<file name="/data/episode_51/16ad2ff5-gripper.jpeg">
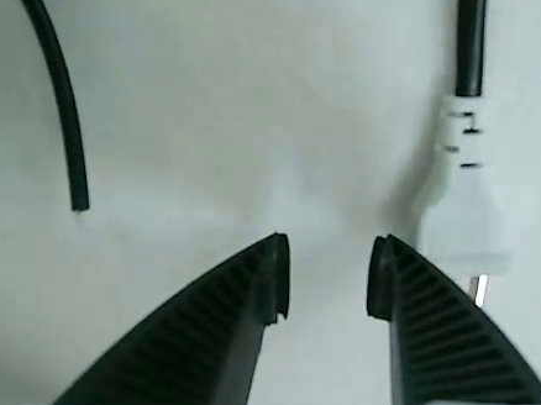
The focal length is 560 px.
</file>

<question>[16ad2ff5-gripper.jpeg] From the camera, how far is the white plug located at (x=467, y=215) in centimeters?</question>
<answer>Somewhere near 12 centimetres.</answer>
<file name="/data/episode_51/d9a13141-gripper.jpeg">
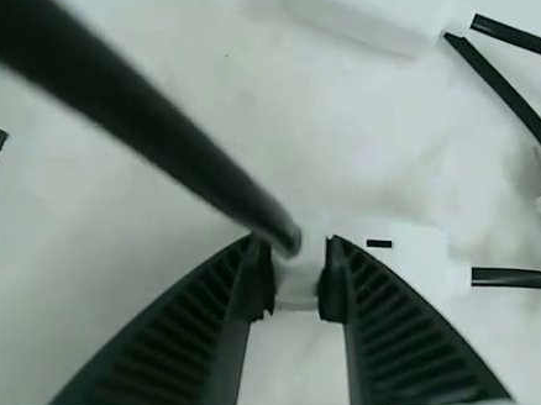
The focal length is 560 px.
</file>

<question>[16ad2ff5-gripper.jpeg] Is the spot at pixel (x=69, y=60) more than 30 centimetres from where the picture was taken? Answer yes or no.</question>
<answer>no</answer>
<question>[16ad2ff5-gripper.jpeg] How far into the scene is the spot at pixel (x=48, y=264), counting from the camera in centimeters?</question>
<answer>I'd say 15 centimetres.</answer>
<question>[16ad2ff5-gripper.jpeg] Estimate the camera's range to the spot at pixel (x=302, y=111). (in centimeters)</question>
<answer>It's 12 centimetres away.</answer>
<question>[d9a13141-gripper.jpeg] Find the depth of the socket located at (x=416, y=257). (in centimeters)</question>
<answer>Somewhere near 14 centimetres.</answer>
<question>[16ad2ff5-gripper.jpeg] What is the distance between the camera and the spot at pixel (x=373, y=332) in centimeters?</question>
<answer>About 14 centimetres from the camera.</answer>
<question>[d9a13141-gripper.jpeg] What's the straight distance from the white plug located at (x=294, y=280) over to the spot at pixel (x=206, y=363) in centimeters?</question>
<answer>They're about 4 centimetres apart.</answer>
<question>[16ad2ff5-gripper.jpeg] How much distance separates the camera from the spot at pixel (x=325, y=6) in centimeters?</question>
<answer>Roughly 10 centimetres.</answer>
